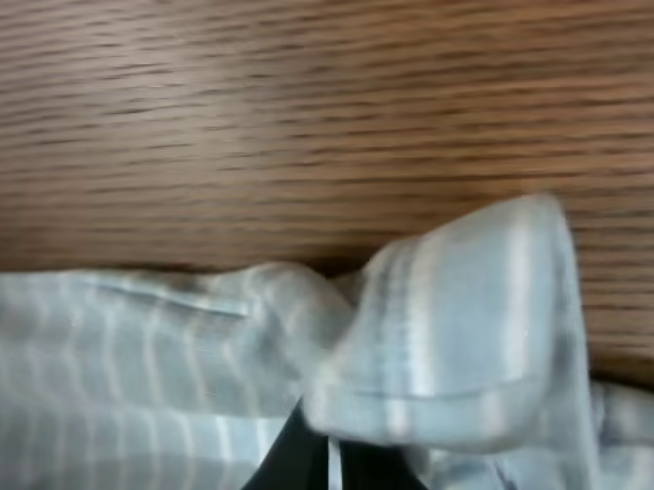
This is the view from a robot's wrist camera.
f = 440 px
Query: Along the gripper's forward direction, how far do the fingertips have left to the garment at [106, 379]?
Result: About 1.6 cm.
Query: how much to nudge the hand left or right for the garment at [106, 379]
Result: Left: 6.1 cm.
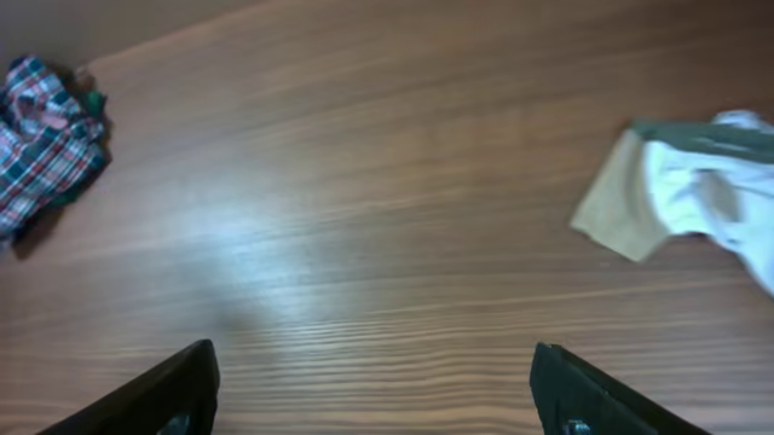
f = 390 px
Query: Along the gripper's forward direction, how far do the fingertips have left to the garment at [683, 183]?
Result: About 28.7 cm.
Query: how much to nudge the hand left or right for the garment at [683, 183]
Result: Right: 29.0 cm.
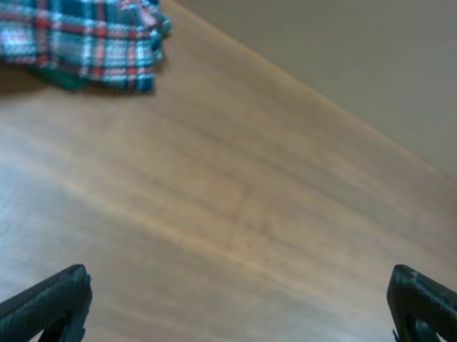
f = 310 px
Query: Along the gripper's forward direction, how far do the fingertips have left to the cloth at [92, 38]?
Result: About 25.1 cm.
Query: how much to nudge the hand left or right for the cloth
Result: Left: 14.4 cm.
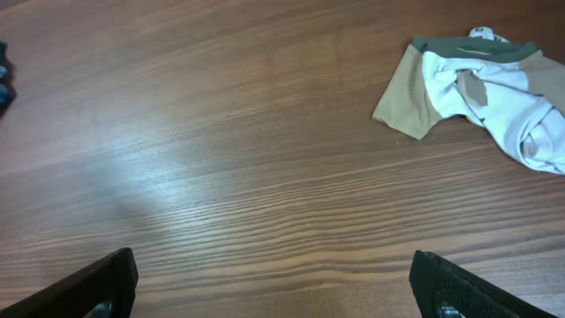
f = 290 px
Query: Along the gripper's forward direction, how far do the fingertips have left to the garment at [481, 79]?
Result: About 31.3 cm.
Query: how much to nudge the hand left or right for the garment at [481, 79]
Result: Right: 26.3 cm.
